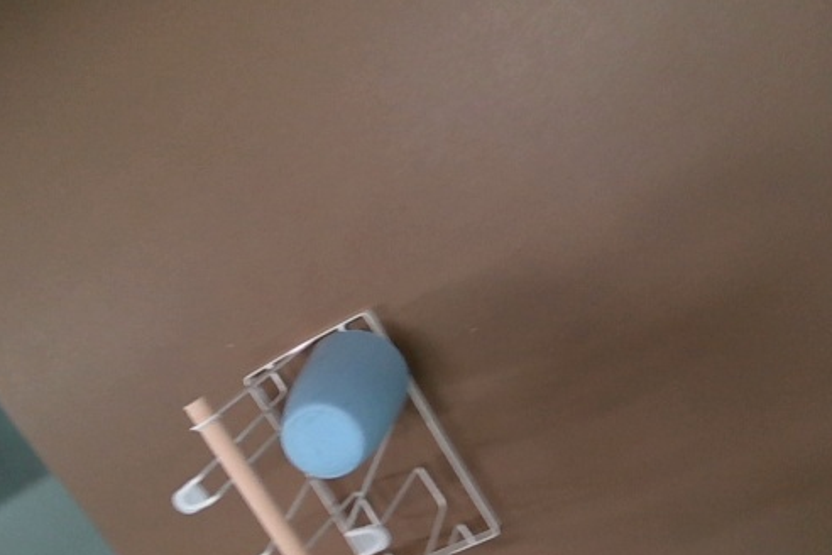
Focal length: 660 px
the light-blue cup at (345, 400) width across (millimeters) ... 70
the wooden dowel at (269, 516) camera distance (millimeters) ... 389
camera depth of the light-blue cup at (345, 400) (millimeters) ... 413
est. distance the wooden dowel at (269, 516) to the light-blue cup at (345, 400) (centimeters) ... 8.3
